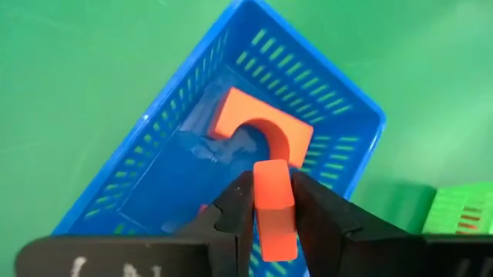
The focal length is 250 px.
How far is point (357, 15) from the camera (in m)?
0.218
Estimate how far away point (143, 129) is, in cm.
10.4
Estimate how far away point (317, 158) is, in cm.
16.9
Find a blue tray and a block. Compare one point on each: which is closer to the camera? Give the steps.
Blue tray: at (170, 168), depth ≈ 16.2 cm
Block: at (273, 191), depth ≈ 8.9 cm
Depths: 8.9 < 16.2
Closer to the camera: block
